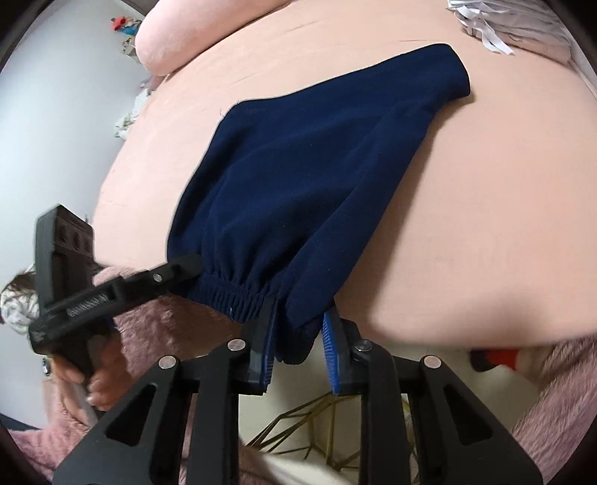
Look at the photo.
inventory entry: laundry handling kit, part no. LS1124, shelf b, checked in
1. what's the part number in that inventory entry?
the part number is LS1124.
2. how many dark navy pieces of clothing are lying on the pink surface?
there's just one.
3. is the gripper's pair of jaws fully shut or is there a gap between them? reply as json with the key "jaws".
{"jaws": "gap between them"}
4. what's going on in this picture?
a hand-held black gripper with blue-tipped jaws is reaching for some dark fabric at the edge of a pale pink surface, with someone in fuzzy pink sleeves nearby.
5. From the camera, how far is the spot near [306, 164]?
0.15 metres
